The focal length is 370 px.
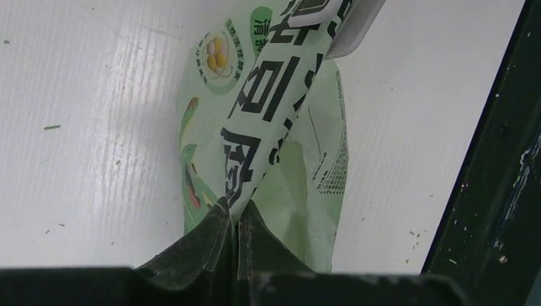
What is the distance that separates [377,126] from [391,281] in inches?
11.68

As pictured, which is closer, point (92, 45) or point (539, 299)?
point (92, 45)

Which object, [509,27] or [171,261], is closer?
[171,261]

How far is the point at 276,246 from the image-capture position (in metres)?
0.092

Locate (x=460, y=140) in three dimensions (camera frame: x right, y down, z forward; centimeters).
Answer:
(17.3, -1.1, 34.2)

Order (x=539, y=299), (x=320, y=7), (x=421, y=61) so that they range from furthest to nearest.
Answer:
1. (x=539, y=299)
2. (x=421, y=61)
3. (x=320, y=7)

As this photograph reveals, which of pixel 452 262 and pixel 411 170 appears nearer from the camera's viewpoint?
pixel 411 170

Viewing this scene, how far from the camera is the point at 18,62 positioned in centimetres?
23.9

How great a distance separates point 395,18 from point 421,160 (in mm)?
126

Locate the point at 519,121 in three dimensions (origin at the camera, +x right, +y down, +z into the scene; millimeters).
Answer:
(232, -29, 352)

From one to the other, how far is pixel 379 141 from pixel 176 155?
0.565 feet

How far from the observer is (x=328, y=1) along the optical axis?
129 mm

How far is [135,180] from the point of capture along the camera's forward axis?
0.276 metres

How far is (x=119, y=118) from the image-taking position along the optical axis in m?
0.263

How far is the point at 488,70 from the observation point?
0.333 metres

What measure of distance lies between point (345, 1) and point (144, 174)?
203mm

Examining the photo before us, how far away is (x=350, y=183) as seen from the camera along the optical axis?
1.058 feet

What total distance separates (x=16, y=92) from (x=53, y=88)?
0.96 inches

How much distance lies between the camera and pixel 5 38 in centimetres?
23.5

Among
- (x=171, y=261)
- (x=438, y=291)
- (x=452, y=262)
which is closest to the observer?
(x=438, y=291)

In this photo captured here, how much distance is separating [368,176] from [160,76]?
0.634 ft

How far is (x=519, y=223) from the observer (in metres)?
0.376

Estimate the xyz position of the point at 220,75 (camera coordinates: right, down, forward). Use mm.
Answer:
(-31, -47, 221)
